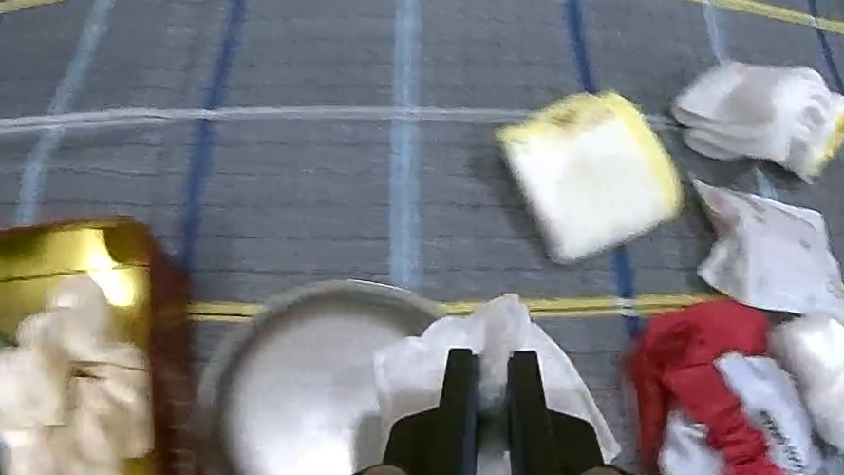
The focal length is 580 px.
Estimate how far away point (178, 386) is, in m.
0.204
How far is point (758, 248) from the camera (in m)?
0.261
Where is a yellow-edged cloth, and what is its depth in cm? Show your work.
Pixel: (590, 172)
Endpoints: (559, 100), (628, 241)
Apparent size = sqrt((628 - 559)**2 + (241 - 100)**2) = 157 px
Actual size ~ 7.6 cm
Depth = focal length * actual size / apparent size = 580 * 7.6 / 157 = 28.1 cm
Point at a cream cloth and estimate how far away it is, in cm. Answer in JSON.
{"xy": [68, 399], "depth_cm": 17.6}
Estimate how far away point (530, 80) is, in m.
0.325
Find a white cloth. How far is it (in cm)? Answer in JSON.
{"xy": [500, 327], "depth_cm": 14.5}
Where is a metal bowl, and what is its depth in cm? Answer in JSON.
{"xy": [300, 389], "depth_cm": 19.0}
